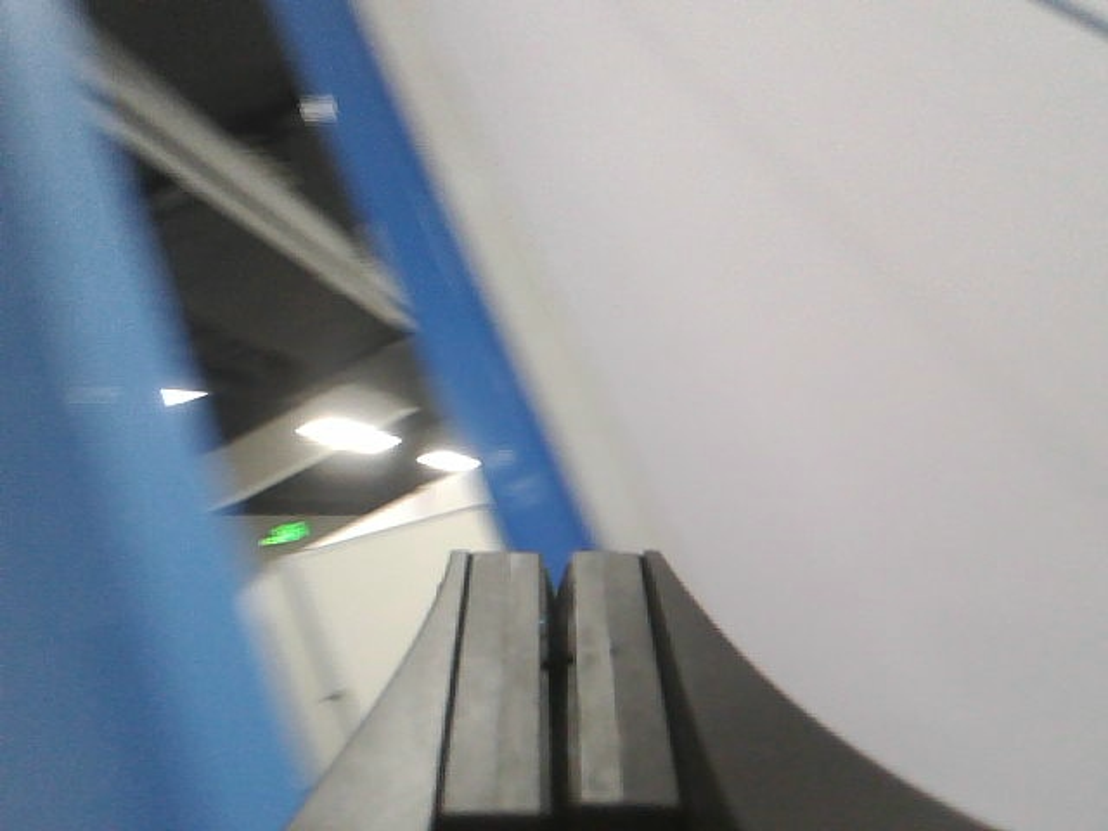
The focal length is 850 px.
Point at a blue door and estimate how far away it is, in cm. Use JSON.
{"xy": [431, 329], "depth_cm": 57.4}
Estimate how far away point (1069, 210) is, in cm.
48.0
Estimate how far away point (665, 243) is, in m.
0.58
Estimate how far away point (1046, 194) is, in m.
0.49
